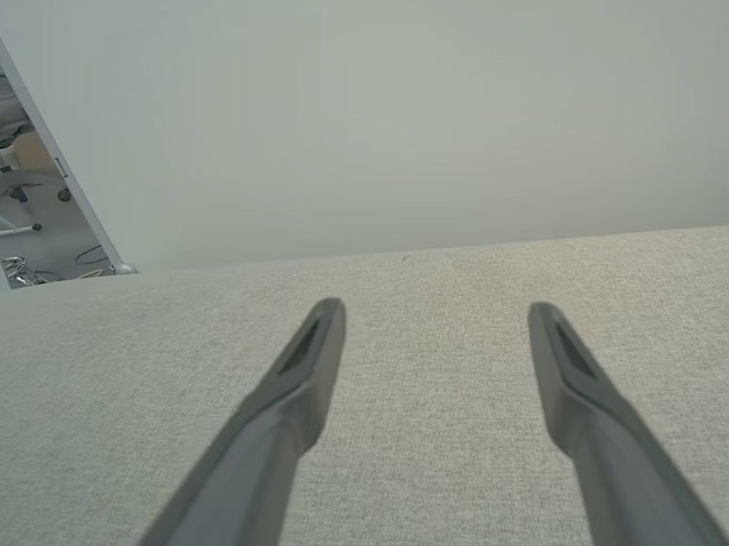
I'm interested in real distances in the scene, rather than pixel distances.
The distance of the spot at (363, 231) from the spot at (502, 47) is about 32.4 cm.
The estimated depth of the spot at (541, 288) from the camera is 34.2 cm.
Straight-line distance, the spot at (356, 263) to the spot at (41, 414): 26.9 cm.
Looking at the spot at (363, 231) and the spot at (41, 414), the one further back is the spot at (363, 231).
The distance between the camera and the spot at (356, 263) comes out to 46.1 cm.
